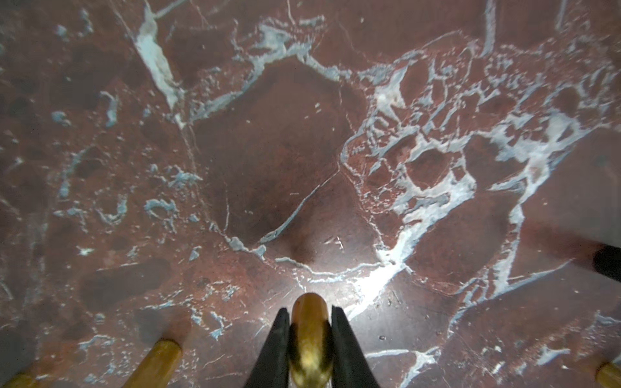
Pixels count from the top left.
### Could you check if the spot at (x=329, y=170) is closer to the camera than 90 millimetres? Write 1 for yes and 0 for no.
0

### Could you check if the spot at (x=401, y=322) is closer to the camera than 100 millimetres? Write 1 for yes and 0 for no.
0

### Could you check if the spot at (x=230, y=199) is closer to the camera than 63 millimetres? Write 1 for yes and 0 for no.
0

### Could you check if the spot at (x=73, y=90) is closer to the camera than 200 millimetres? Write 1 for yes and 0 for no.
1

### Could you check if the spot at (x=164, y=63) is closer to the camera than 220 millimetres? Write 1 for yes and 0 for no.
1

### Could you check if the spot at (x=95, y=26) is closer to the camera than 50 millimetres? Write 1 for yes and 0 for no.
0

